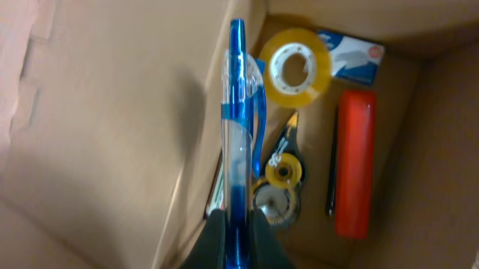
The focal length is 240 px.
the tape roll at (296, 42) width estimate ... 1.8 in
